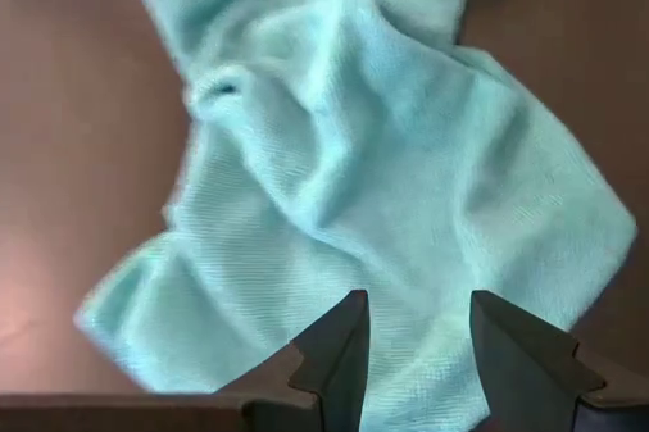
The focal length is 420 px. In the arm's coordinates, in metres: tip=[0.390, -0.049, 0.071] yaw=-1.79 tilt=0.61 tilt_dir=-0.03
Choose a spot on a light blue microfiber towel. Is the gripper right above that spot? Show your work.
Light blue microfiber towel: pixel (389, 178)
Spot straight below the gripper: (428, 319)
Error right in the image: about -0.014 m
Error up in the image: about 0.058 m
Image right, in the arm's axes = (cos(yaw), sin(yaw)) = (cos(-1.79), sin(-1.79)) = (-0.217, -0.976)
Image up, in the arm's axes = (-sin(yaw), cos(yaw)) = (0.976, -0.217)
Move = error right * image right + error up * image up = -0.014 * (-0.217, -0.976) + 0.058 * (0.976, -0.217) = (0.060, 0.001) m
New position = tip + move = (0.390, -0.049) + (0.060, 0.001) = (0.450, -0.048) m
Length of the move = sqrt(0.060^2 + 0.001^2) = 0.060 m
Lined up (within 0.02 m)? 0.060 >= 0.02, so no
